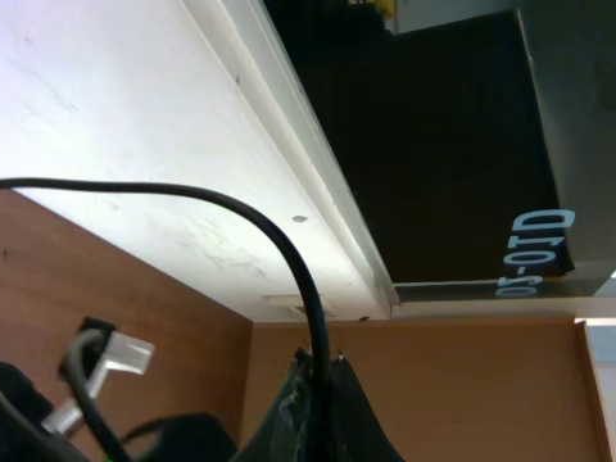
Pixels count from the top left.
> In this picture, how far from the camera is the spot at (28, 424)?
23 cm
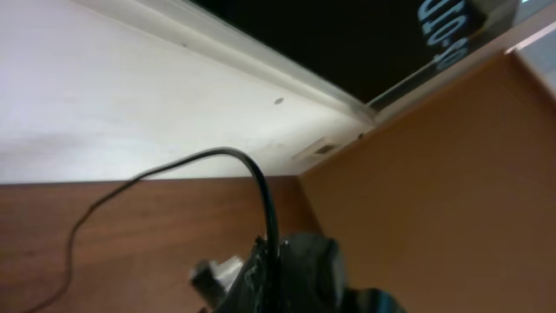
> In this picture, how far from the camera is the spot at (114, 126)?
42 cm
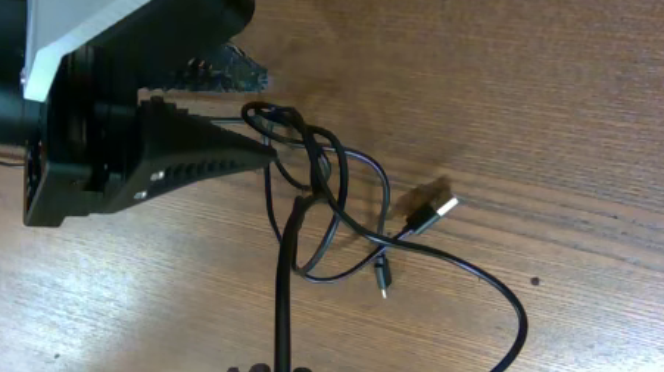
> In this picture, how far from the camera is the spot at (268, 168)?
29 cm
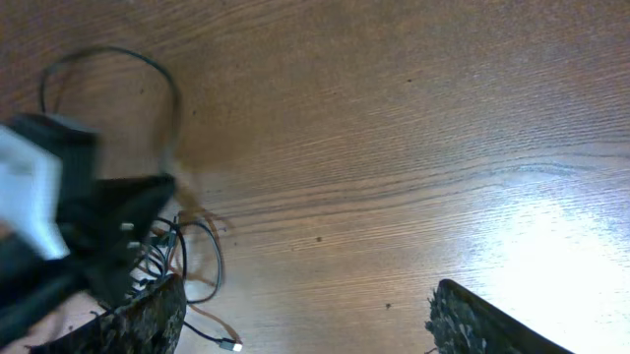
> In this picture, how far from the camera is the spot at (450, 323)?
8 cm
